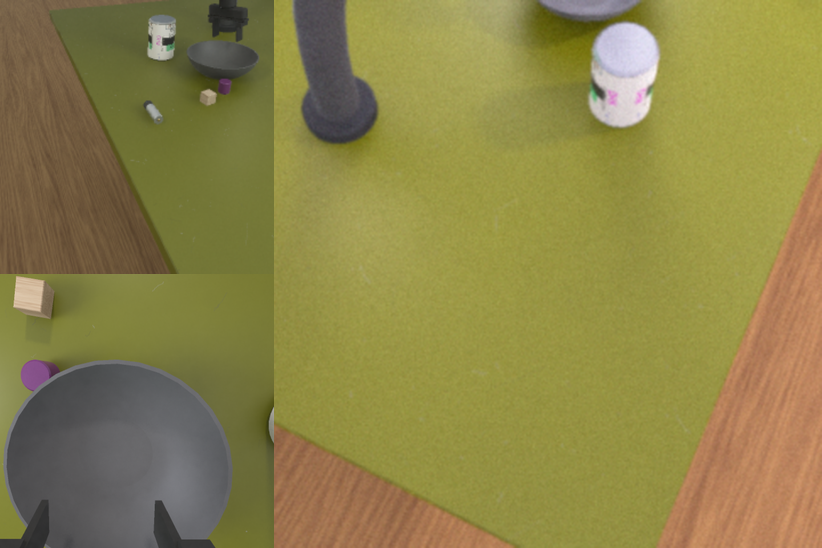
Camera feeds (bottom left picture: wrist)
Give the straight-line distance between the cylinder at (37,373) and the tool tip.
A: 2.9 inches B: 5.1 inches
B
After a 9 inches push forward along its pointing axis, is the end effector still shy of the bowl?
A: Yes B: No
B
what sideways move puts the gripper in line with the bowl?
0.6 inches right
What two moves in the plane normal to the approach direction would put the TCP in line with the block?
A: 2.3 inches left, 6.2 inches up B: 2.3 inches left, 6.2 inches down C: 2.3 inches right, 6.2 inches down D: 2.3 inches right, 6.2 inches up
A
